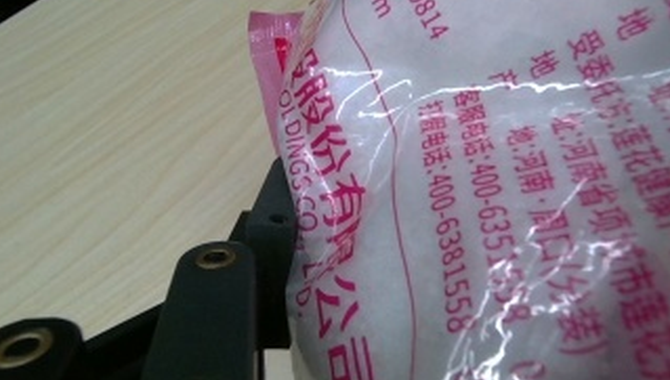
1. Depth to the bag at [566, 196], please. (in cm) A rough figure will do. Just the number.
6
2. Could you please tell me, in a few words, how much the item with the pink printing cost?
I can't tell its price from the photo.
3. I want to know how far the spot at [631, 158] is from the camera. (in cm) A rough figure will do. Just the number.
6
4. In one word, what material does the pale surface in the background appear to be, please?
Wood
5. dist the spot at [9, 68] to the bag at [566, 196] (cm)? A rough figure will do. Just the number.
39
6. Checking: how far is the spot at [446, 70] from my camera right now (cm)? A rough figure will do. Just the number.
8
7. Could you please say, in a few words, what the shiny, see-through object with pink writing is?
A plastic bag with white contents.
